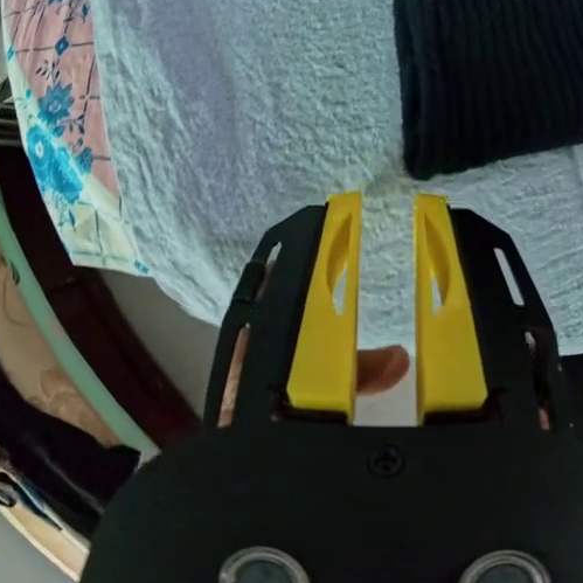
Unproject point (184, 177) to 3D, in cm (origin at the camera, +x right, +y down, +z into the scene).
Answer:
(-6.4, -6.1, 18.0)

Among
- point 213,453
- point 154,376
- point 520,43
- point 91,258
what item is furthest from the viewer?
point 154,376

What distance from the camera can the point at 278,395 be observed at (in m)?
0.073

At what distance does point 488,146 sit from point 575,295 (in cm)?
13.2

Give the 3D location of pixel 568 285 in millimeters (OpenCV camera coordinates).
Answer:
(187, 7, 176)

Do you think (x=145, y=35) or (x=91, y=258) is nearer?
(x=145, y=35)

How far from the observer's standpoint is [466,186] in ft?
0.555

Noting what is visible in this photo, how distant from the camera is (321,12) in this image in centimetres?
15.0

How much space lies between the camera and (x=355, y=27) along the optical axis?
150 mm

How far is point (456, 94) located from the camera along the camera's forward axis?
131 millimetres

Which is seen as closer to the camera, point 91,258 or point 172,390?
point 91,258

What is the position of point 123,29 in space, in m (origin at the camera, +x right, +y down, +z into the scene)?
(-0.122, -0.152, 0.159)

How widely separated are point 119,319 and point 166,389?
382mm

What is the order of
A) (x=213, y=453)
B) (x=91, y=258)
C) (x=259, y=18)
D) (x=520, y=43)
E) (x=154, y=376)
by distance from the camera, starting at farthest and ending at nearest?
1. (x=154, y=376)
2. (x=91, y=258)
3. (x=259, y=18)
4. (x=520, y=43)
5. (x=213, y=453)

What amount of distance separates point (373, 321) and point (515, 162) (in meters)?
0.136

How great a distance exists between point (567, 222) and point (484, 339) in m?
0.173

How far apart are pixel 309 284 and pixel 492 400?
53 mm

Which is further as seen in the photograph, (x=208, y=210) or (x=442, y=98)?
(x=208, y=210)

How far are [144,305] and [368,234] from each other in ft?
4.709

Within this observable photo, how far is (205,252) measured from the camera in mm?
193

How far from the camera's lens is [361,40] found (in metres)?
0.152

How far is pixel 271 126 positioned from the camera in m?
0.176

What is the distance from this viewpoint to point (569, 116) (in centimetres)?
12.5
